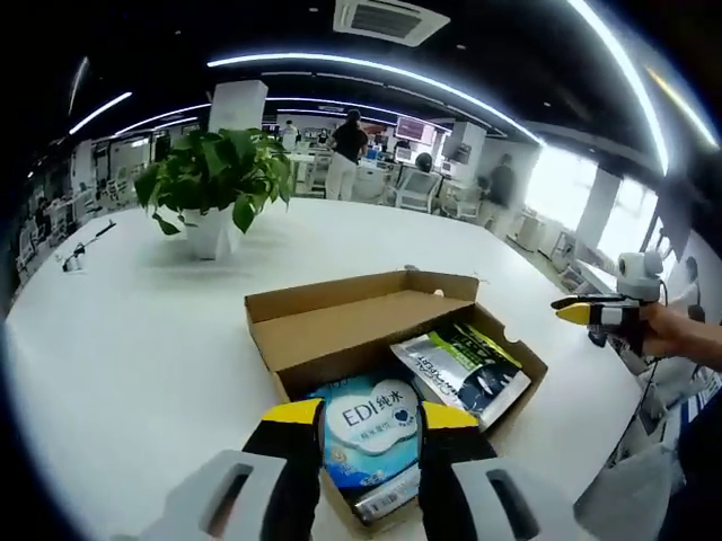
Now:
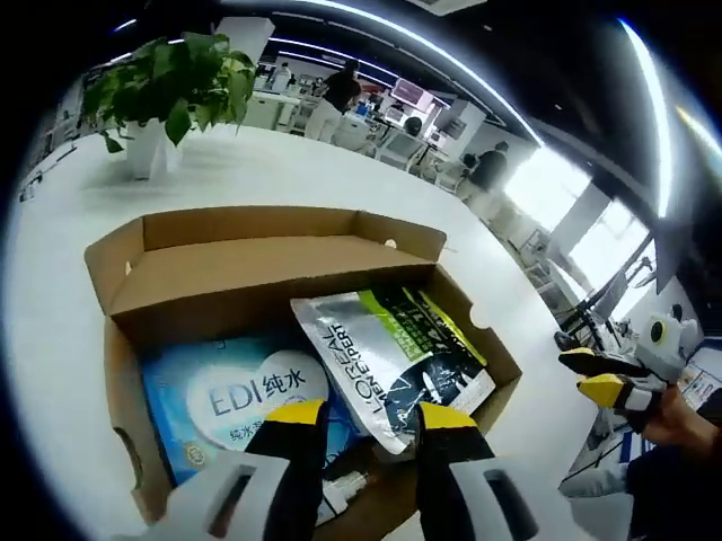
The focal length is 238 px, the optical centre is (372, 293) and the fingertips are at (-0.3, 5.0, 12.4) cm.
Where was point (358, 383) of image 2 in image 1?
[440, 387]
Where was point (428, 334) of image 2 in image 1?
[477, 353]
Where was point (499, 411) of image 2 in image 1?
[533, 394]
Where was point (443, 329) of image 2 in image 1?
[487, 348]
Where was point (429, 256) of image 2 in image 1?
[468, 297]
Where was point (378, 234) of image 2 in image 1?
[428, 287]
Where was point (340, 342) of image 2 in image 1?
[425, 366]
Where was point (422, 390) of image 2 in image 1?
[479, 388]
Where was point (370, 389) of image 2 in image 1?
[448, 390]
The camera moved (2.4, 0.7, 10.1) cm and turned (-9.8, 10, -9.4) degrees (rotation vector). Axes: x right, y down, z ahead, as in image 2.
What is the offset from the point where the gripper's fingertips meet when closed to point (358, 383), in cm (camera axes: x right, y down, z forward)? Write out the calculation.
Match in image 1: (440, 387)
Lens distortion: too large to triangulate
Depth by eye ≈ 13.4 cm
Right of the camera ≈ -0.8 cm
Down from the camera ≈ 5.3 cm
From the fingertips = (right, down, depth) - fingertips = (-0.8, 5.3, 13.4) - (-0.3, 5.0, 12.4) = (-0.5, 0.3, 1.0) cm
Between the fingers? maybe
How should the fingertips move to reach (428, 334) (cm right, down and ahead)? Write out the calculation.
Match in image 1: (477, 353)
Lens distortion: too large to triangulate
Depth by eye ≈ 19.5 cm
Right of the camera = (x - centre x) · depth / focal length = (428 - 372) · 19.5 / 238 = 4.6 cm
Down from the camera = (y - centre y) · depth / focal length = (334 - 293) · 19.5 / 238 = 3.4 cm
From the fingertips = (right, down, depth) - fingertips = (4.6, 3.4, 19.5) - (-0.3, 5.0, 12.4) = (4.9, -1.6, 7.1) cm
Between the fingers? no
